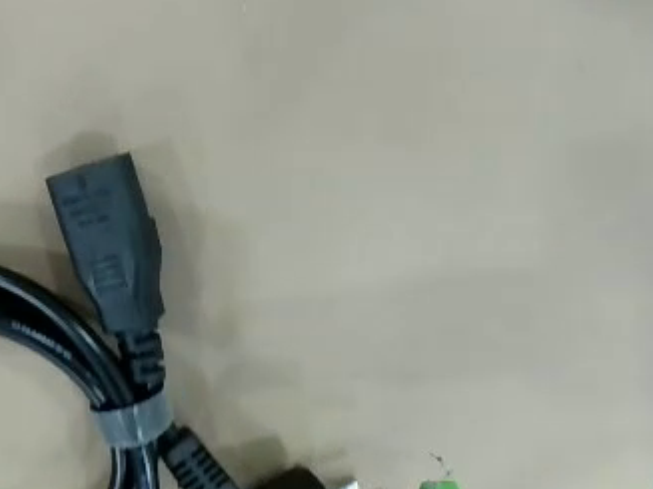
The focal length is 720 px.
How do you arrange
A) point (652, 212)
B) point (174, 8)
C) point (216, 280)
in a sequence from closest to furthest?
point (174, 8) < point (216, 280) < point (652, 212)

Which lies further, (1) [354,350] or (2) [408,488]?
(2) [408,488]

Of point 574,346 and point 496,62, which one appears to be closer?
point 496,62

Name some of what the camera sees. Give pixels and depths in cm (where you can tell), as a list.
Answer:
- block connector [104,234]: 17.4 cm
- power cable [118,404]

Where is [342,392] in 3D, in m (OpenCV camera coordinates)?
(0.006, 0.046, 0.223)

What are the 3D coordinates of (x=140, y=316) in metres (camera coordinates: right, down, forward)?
(-0.047, 0.018, 0.179)

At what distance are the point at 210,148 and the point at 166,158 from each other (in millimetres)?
12

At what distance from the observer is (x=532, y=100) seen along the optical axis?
213 millimetres

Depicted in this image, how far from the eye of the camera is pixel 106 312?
17.7cm

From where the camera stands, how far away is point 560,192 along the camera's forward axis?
0.223m

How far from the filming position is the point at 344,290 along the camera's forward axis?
0.703 feet

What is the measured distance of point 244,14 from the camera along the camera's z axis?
0.186 m

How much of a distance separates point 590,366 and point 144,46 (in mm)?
181

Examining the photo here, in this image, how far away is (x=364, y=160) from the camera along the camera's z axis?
0.205 meters

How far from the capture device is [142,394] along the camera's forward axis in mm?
184

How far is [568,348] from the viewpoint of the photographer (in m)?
0.240

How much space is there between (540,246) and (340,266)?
67 mm
